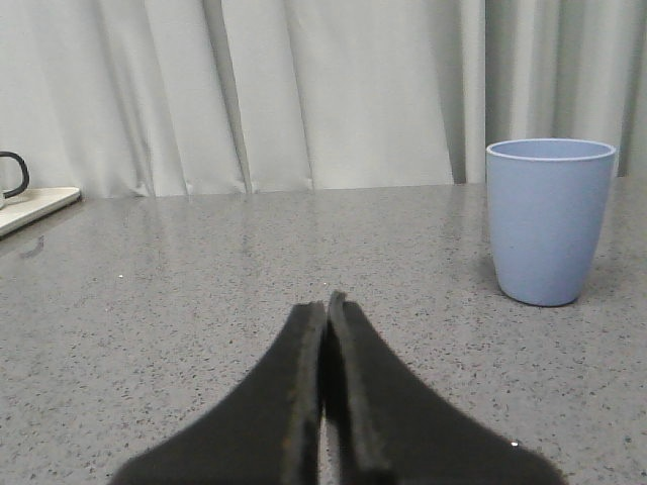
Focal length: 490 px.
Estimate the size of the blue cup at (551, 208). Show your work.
Real size ≈ 12.2 cm
Opposite edges: (551, 138), (551, 305)
Size in pixels = 305 − 138 = 167 px
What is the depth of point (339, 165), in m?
0.70
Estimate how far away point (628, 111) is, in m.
0.68
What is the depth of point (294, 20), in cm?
65.3
